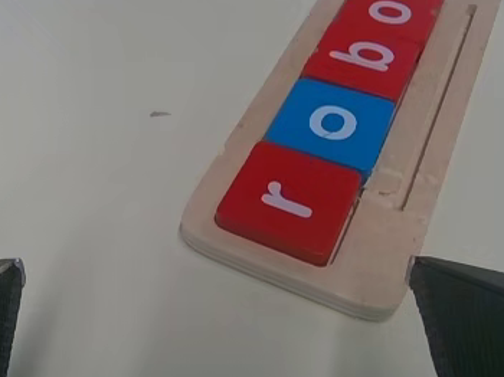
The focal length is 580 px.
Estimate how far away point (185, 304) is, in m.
0.151
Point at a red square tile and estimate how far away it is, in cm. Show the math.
Position in the image: (288, 202)
Edges: (235, 179), (345, 222)
Size in the image = √((345 - 235)² + (222 - 179)²) = 118 px
Actual size ≈ 3.1 cm
Distance from the camera = focal length · actual size / size in the image = 580 · 3.1 / 118 = 15.2 cm
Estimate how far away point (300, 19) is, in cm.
22.6
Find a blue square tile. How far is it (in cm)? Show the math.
Position in the image: (333, 123)
Edges: (284, 105), (383, 140)
Size in the image = √((383 - 284)² + (140 - 105)²) = 105 px
Actual size ≈ 3.1 cm
Distance from the camera = focal length · actual size / size in the image = 580 · 3.1 / 105 = 17.1 cm
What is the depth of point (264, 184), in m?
0.155
